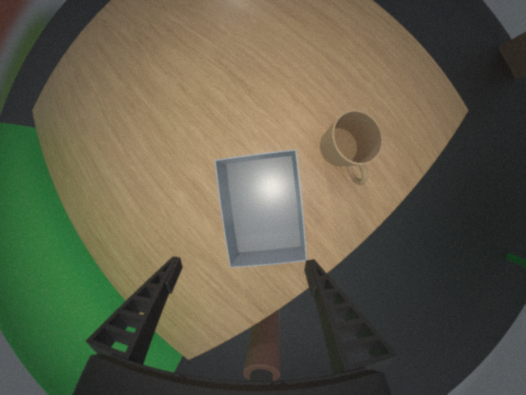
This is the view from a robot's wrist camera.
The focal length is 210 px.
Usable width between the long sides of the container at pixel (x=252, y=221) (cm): 11.2
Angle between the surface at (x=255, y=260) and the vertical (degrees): 0
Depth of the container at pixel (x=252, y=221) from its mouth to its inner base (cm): 6.4
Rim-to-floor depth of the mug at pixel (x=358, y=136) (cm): 8.7
